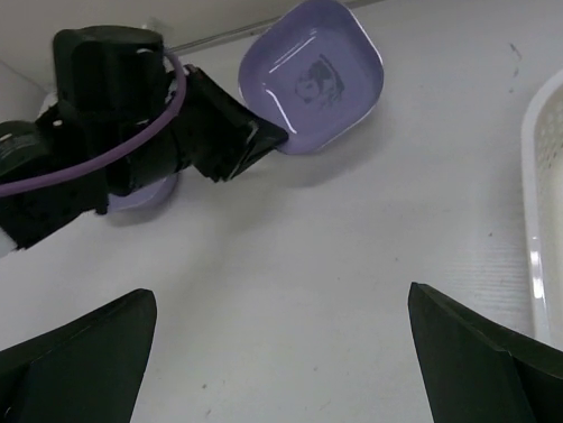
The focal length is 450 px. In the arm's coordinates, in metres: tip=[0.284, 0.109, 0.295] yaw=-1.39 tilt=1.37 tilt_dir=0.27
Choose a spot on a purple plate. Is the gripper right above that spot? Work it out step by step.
Purple plate: at (311, 77)
Going straight down, the gripper lands at: (436, 395)
Offset right in the image ≈ -0.074 m
Offset up in the image ≈ 0.336 m
Image right, in the arm's axes = (cos(yaw), sin(yaw)) = (cos(-1.39), sin(-1.39)) = (0.180, -0.984)
Image up, in the arm's axes = (-sin(yaw), cos(yaw)) = (0.984, 0.180)
Move = offset right · image right + offset up · image up = -0.074 · (0.180, -0.984) + 0.336 · (0.984, 0.180) = (0.317, 0.133) m
Goal = tip + move = (0.284, 0.109) + (0.317, 0.133) = (0.601, 0.242) m
Length of the move = √(0.317² + 0.133²) = 0.344 m
Lined up (within 0.02 m)? 0.344 ≥ 0.02, so no
